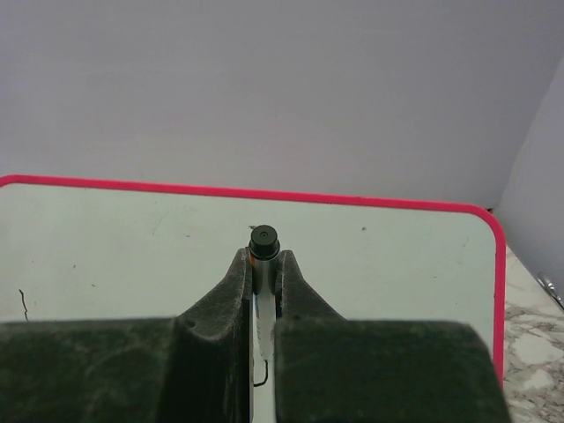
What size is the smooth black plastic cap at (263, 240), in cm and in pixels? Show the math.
Real size ~ 1.2 cm
Endpoints: (263, 225), (263, 260)
Size in pixels = 260 - 225 = 35 px
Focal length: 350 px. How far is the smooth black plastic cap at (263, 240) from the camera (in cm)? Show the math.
Distance from the camera = focal length * real size / size in pixels = 350 * 1.2 / 35 = 12.0 cm
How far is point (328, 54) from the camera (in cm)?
51.3
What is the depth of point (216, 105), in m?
0.557
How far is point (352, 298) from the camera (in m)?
0.213
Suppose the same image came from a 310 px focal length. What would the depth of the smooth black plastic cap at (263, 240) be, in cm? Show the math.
Distance from the camera = focal length * real size / size in pixels = 310 * 1.2 / 35 = 10.6 cm
